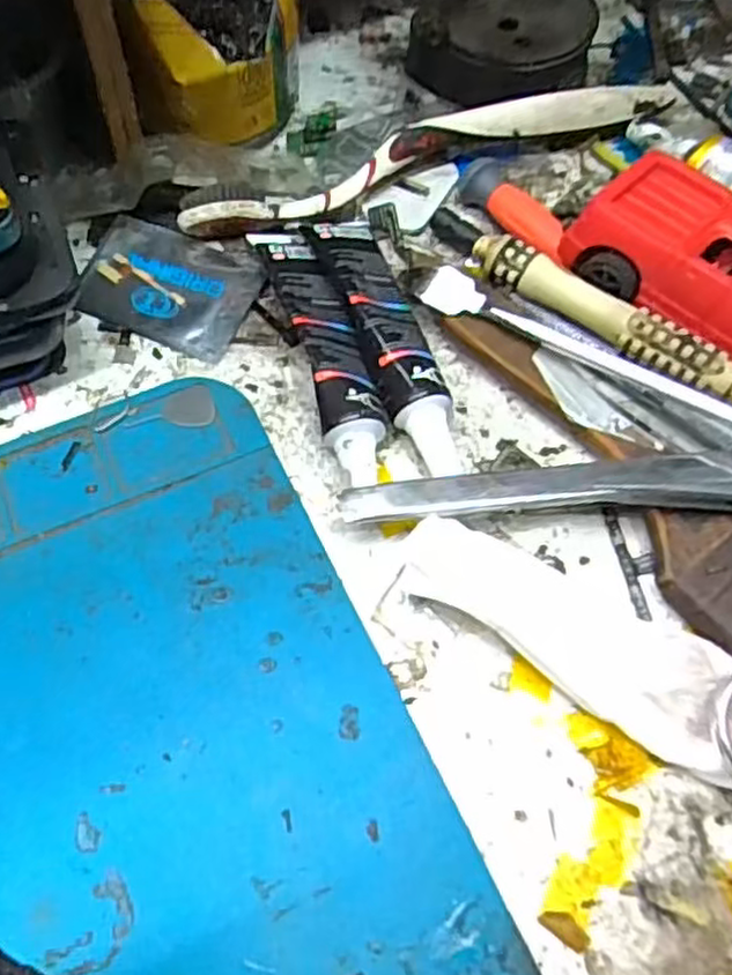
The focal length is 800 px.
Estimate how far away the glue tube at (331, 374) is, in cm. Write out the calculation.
Opposite edges: (280, 231), (376, 482)
Real size across the line of sight ≈ 8.1 cm
Size in the image = √((376 − 280)² + (482 − 231)²) = 269 px
Depth = focal length × real size / size in the image = 800 × 8.1 / 269 = 24.1 cm
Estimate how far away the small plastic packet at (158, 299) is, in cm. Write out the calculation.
Opposite edges: (92, 256), (248, 314)
Real size across the line of sight ≈ 5.5 cm
Size in the image = √((248 − 92)² + (314 − 256)²) = 166 px
Depth = focal length × real size / size in the image = 800 × 5.5 / 166 = 26.5 cm
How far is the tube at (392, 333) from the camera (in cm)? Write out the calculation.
Opposite edges: (334, 223), (456, 474)
Real size across the line of sight ≈ 8.4 cm
Size in the image = √((456 − 334)² + (474 − 223)²) = 279 px
Depth = focal length × real size / size in the image = 800 × 8.4 / 279 = 24.1 cm
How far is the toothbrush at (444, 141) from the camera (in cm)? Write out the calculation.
Opposite edges: (176, 225), (668, 85)
Real size across the line of sight ≈ 17.6 cm
Size in the image = √((668 − 176)² + (225 − 85)²) = 512 px
Depth = focal length × real size / size in the image = 800 × 17.6 / 512 = 27.5 cm
